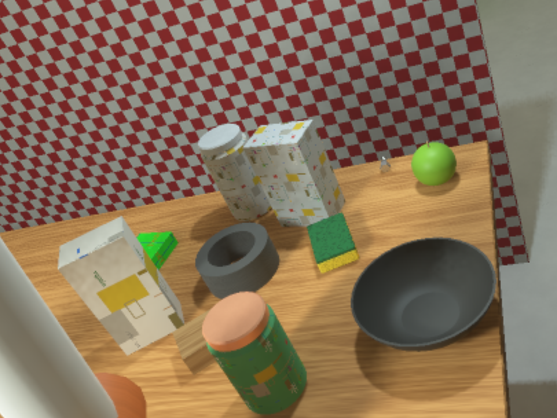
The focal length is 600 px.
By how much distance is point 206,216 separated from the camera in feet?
3.56

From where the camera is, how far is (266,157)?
88.0 cm

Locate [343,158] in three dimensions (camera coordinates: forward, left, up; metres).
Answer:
(1.438, -0.157, 0.121)

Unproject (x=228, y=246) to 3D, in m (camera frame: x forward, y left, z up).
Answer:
(0.932, 0.075, -0.058)

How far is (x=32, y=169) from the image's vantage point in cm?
170.8

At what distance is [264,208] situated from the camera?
1006mm

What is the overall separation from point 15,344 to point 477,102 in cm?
108.7

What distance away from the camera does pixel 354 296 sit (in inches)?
27.88

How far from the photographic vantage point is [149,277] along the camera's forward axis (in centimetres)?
81.4

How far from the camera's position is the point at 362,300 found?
716 mm

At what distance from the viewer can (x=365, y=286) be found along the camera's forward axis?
2.391 feet

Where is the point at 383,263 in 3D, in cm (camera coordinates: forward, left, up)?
(74.4, -13.1, -6.8)

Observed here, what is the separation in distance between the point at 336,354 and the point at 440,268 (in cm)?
16.6

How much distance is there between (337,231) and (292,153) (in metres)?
0.13

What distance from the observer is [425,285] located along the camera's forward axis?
736 millimetres
